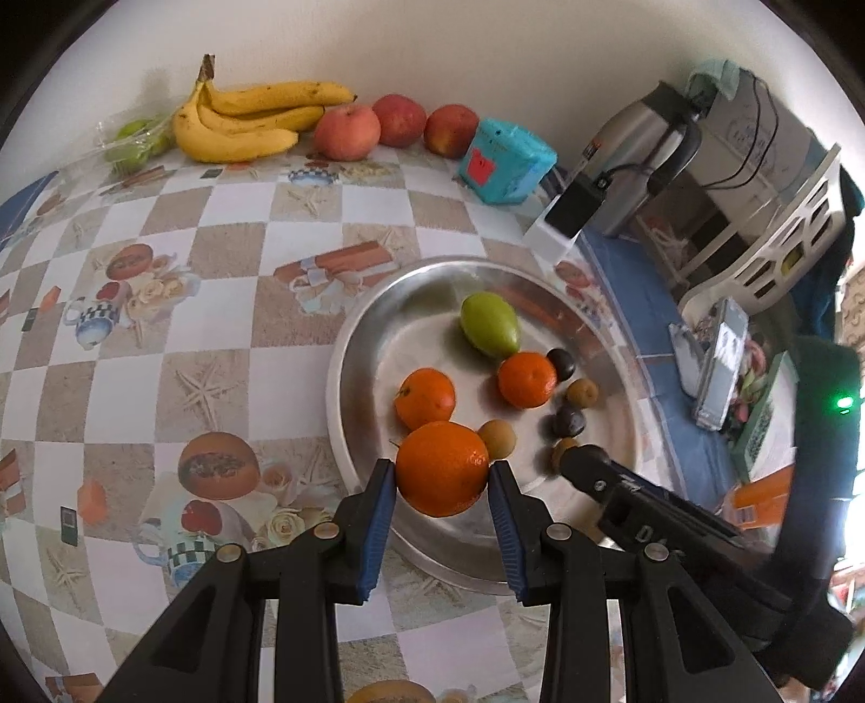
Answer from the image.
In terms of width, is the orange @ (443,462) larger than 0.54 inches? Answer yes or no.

yes

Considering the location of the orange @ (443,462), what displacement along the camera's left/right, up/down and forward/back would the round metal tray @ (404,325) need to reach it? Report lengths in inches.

1.0 inches to the right, 2.6 inches down, 4.9 inches back

